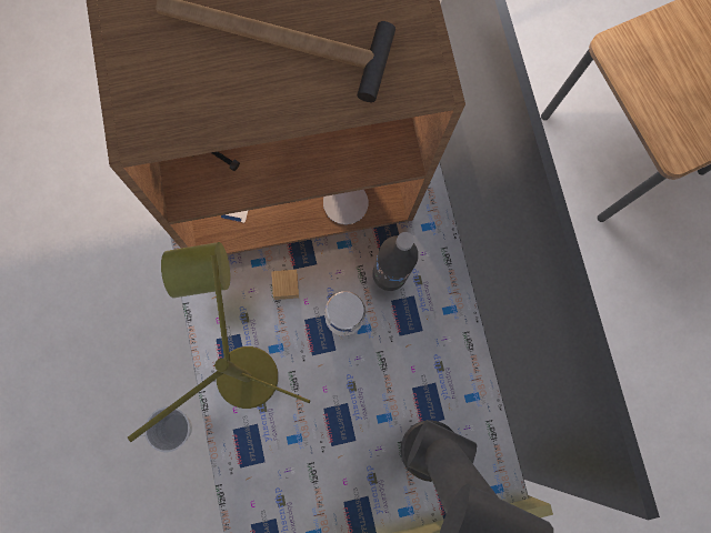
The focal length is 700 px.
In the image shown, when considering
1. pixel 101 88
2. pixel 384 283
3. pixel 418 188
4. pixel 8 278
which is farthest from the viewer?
pixel 8 278

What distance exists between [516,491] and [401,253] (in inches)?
22.52

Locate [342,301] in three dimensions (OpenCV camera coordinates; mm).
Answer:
(-25, 70, 1395)

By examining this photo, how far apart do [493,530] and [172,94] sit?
68.1cm

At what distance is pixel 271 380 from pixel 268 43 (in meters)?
0.727

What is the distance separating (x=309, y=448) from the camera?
56.66 inches

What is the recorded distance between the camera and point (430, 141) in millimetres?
1162

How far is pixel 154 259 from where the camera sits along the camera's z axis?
214.1 centimetres

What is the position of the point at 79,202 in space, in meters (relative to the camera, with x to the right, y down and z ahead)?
(-0.856, -0.198, 2.168)

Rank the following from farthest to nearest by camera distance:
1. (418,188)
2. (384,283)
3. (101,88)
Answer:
1. (384,283)
2. (418,188)
3. (101,88)

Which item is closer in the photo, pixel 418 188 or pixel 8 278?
pixel 418 188

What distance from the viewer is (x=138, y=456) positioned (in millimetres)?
2020

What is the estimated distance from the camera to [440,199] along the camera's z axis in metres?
1.562

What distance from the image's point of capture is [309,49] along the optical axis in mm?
954

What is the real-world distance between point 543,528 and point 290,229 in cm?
91.4

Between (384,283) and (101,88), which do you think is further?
(384,283)

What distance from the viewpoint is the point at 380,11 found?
992 mm

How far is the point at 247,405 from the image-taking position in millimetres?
1438

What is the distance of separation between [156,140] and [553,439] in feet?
3.464

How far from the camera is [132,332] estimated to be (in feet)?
6.865

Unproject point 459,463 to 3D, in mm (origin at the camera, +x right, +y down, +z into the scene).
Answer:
(153, 291, 1031)

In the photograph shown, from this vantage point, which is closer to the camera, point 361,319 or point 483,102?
point 361,319

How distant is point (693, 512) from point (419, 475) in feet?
3.689
